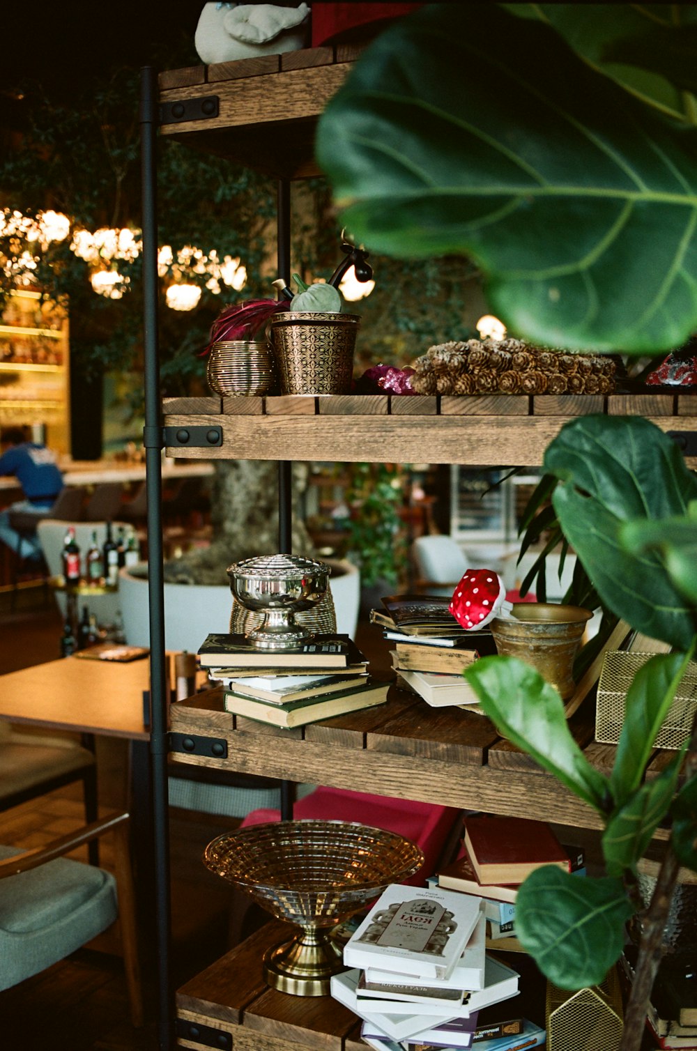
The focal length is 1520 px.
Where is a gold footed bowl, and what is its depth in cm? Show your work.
Pixel: (310, 886)
Edge pixels: (264, 955), (388, 831)
Span in the image = √((388 − 264)² + (955 − 831)²) = 175 px
Actual span ≈ 26.1 cm
Depth = focal length × actual span ÷ span in the image = 1520 × 26.1 ÷ 175 = 226.7 cm
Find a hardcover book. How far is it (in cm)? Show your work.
Pixel: (307, 705)
Edge pixels: (225, 709), (385, 697)
Span in the image = √((385 − 225)² + (709 − 697)²) = 160 px
Actual span ≈ 22.0 cm
Depth = focal length × actual span ÷ span in the image = 1520 × 22.0 ÷ 160 = 209.0 cm
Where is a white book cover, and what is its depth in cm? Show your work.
Pixel: (470, 1001)
Edge pixels: (359, 1013), (516, 982)
Span in the image = √((516 − 359)² + (1013 − 982)²) = 160 px
Actual span ≈ 21.8 cm
Depth = focal length × actual span ÷ span in the image = 1520 × 21.8 ÷ 160 = 207.1 cm
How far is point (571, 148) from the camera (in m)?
1.285
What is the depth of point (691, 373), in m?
1.974
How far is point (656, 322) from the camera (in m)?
1.278
